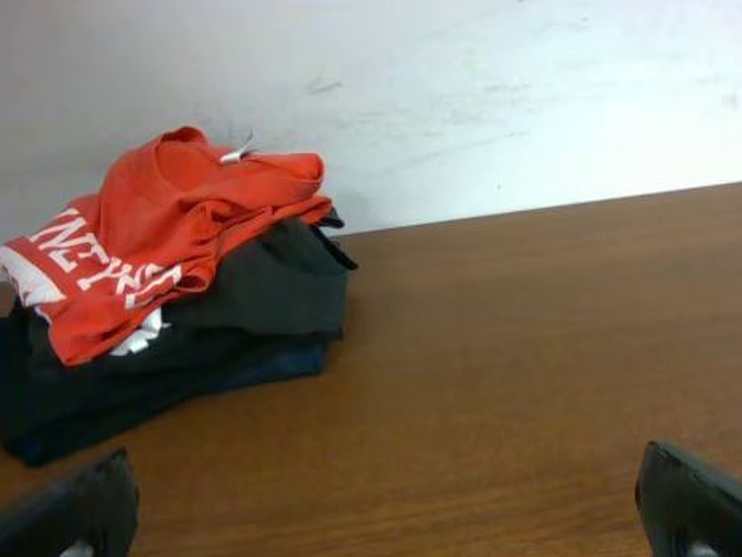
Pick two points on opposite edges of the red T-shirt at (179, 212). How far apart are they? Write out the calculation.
Actual size ≈ 21.2 cm
Edges: (28, 306), (272, 155)
Size in the image = √((272 - 28)² + (306 - 155)²) = 287 px
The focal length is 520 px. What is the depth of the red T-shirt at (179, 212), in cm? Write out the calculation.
Depth = focal length × actual size / size in the image = 520 × 21.2 / 287 = 38.4 cm
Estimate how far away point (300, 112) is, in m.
0.566
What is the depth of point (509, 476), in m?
0.299
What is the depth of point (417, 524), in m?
0.279
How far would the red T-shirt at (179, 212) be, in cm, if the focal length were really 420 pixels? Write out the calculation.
Depth = focal length × actual size / size in the image = 420 × 21.2 / 287 = 31.0 cm
